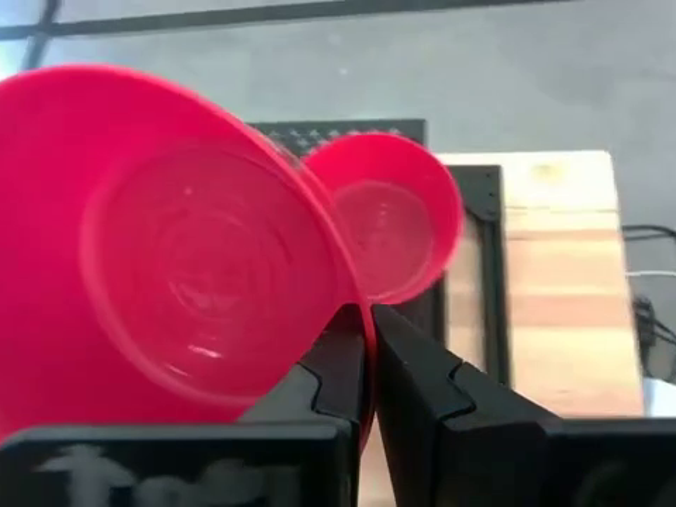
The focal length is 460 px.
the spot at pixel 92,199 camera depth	14.0 cm
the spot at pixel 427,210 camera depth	32.2 cm
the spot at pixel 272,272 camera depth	14.2 cm
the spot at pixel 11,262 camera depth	13.5 cm
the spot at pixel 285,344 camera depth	14.5 cm
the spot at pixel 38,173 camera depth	12.8 cm
